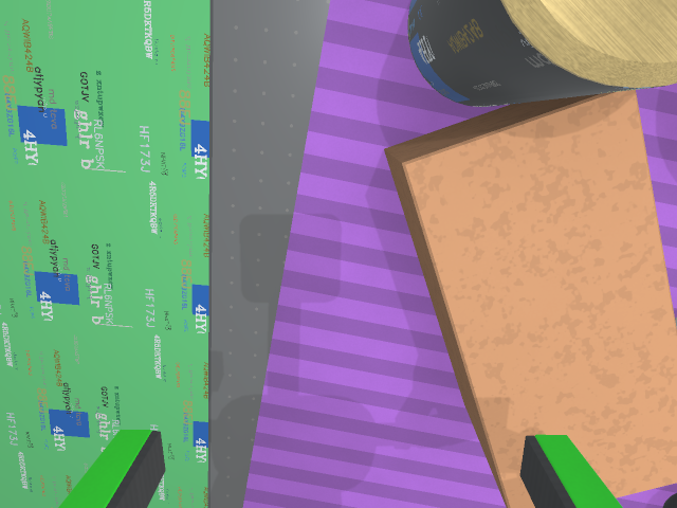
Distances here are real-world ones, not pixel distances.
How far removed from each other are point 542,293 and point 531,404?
40mm

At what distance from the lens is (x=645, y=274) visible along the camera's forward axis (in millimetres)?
143

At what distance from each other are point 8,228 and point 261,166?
109.2 centimetres

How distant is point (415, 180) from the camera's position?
13.7 centimetres

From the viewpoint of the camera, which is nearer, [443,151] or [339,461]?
[443,151]

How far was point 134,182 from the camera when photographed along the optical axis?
101.4cm

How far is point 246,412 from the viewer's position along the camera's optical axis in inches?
9.84

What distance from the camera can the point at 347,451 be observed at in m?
0.255

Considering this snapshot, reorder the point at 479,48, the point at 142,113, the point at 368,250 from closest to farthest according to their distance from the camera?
the point at 479,48 → the point at 368,250 → the point at 142,113

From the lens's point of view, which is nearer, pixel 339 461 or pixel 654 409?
pixel 654 409

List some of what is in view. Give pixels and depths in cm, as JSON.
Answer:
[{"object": "box", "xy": [550, 283], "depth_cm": 14.4}]

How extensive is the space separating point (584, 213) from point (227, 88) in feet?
0.498

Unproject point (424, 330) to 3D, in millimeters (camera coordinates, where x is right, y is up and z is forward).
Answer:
(43, -39, 234)

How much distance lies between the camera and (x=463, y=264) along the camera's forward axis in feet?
0.471

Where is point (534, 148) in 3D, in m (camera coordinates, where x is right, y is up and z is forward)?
(0.056, 0.030, 0.134)

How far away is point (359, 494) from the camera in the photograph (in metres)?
0.262

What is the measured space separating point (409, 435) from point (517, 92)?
0.187 meters

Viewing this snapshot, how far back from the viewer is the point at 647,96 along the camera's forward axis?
0.663 ft
